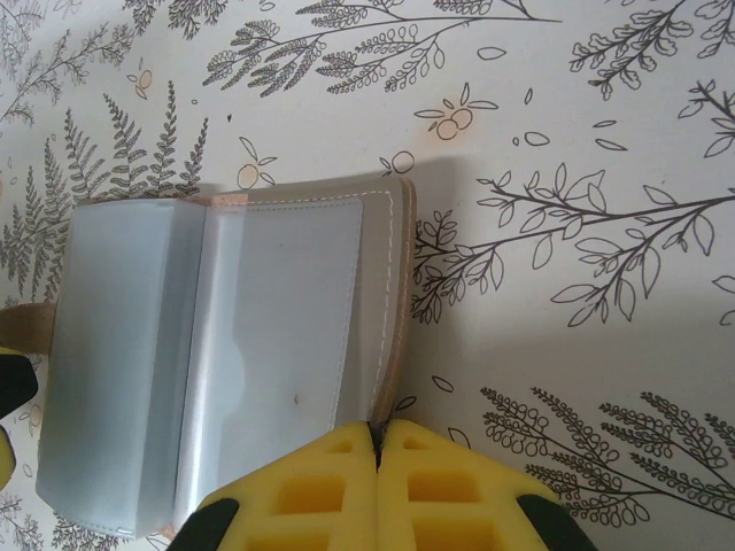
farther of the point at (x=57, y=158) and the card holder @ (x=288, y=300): the point at (x=57, y=158)
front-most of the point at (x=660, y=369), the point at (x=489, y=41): the point at (x=660, y=369)
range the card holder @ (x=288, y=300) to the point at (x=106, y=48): 6.1 in
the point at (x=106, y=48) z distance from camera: 7.3 in
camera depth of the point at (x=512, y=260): 3.6 in
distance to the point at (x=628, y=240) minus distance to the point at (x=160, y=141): -3.0 in
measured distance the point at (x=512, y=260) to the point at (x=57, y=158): 8.0 in
